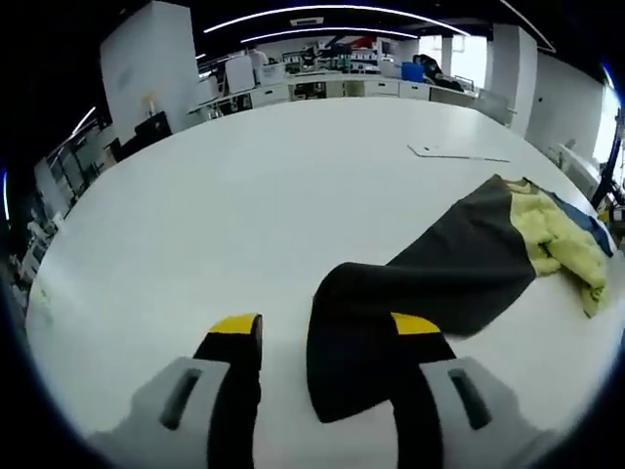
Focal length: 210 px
nearer of the surface at 365,149 and the surface at 379,270	surface at 379,270
spatial distance the surface at 478,229 to the surface at 187,147 (cm)	74
the surface at 262,117 distance to camera (cm)	59
depth gap the surface at 478,229 vs the surface at 447,273 (cm)	4
closer to camera (the surface at 355,77 vs the surface at 187,147)	surface at 187,147
